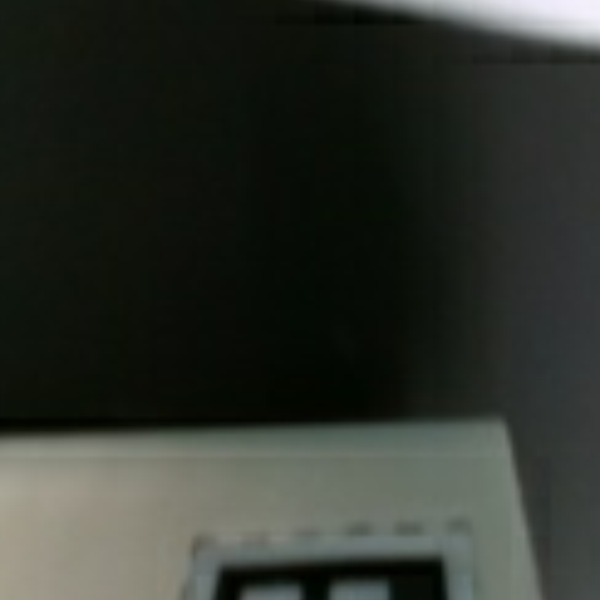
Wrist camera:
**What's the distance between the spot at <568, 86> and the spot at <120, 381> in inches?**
That's roughly 2.3 inches.

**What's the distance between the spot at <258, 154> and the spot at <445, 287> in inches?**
That's roughly 1.0 inches.

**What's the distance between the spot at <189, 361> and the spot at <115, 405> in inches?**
That's roughly 0.4 inches.

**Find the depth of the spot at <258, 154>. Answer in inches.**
Roughly 3.7 inches.

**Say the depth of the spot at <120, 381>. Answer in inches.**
The camera is 4.0 inches from the spot at <120, 381>.

